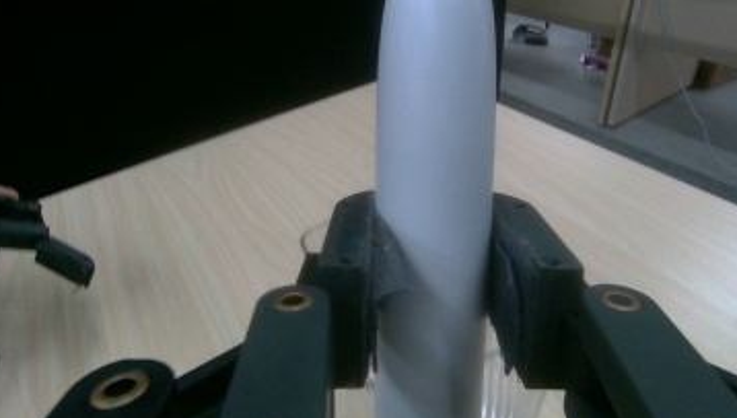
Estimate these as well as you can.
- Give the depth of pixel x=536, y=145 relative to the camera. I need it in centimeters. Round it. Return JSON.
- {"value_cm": 47}
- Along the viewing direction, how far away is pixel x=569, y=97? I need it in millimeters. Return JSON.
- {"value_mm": 1956}
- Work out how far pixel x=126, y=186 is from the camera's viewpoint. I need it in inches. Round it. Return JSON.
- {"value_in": 19}
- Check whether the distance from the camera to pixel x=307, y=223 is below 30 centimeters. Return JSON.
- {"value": false}
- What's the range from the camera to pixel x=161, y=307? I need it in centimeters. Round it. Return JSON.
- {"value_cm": 35}
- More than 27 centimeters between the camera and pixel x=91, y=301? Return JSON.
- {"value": true}
